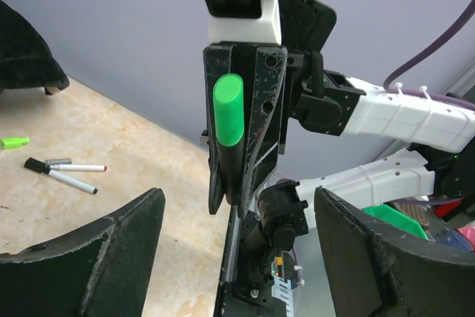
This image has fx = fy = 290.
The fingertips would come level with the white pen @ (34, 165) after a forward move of 6.9 in.
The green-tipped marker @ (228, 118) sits 6.2 in from the camera.
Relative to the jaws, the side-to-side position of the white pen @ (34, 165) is 11.7 in to the left.
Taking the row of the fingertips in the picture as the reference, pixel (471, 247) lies below it.
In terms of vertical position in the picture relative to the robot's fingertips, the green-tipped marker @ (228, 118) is further up.
